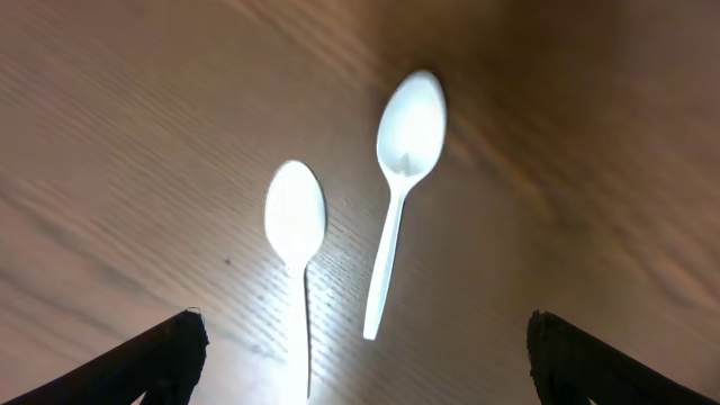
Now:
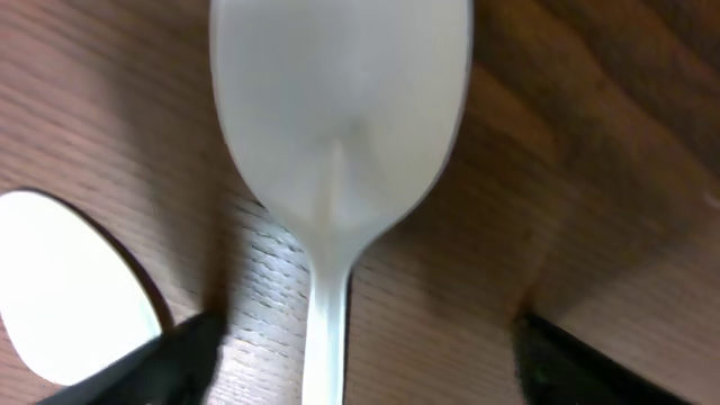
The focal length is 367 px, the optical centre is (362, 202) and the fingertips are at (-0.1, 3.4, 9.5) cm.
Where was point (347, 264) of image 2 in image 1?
[404, 193]
